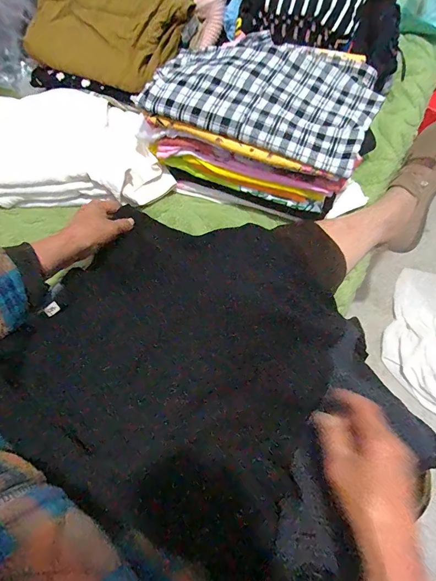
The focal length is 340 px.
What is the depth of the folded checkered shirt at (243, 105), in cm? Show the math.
Edge pixels: (158, 68), (364, 140)
True span ≈ 29.6 cm
Apparent span = sqrt((364 - 158)^2 + (140 - 68)^2) = 218 px
Distance = focal length * true span / apparent span = 340 * 29.6 / 218 = 46.2 cm
